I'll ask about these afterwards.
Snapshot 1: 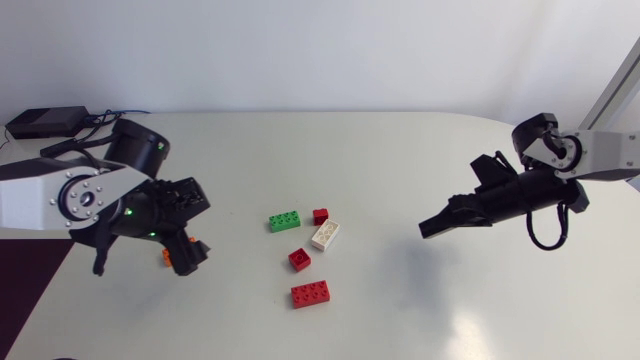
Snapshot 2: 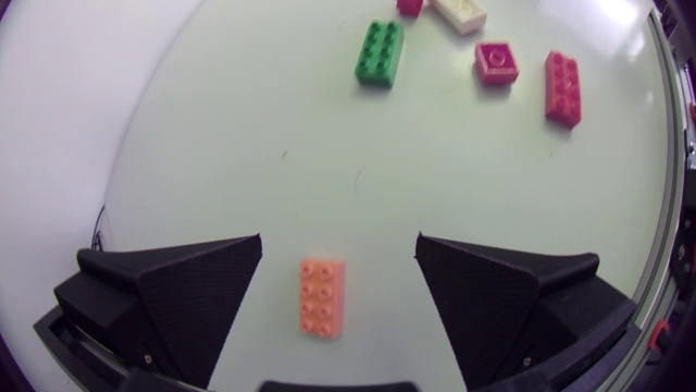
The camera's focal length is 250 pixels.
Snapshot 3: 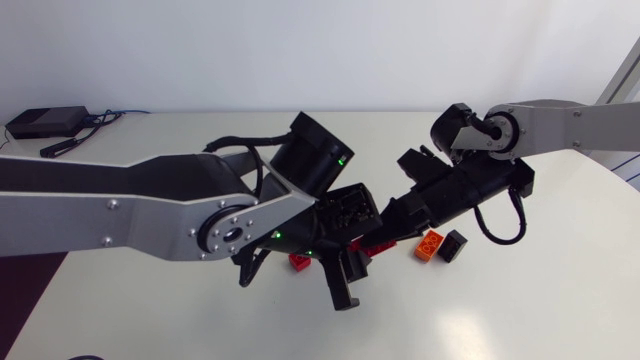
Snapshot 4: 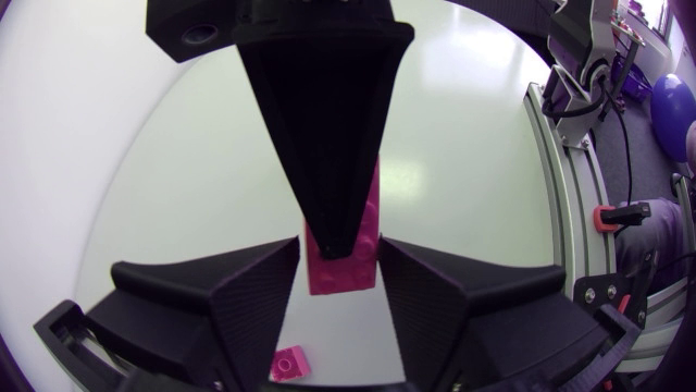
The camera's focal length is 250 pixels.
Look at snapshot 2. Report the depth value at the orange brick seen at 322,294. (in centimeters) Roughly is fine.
17
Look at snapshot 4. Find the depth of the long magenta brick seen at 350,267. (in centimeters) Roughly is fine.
10
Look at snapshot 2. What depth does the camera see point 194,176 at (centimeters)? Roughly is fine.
28
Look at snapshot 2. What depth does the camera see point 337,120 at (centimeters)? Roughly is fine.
22
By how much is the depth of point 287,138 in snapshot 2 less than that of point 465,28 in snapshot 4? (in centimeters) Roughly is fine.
18
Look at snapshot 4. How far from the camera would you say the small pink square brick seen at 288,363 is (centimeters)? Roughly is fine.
18
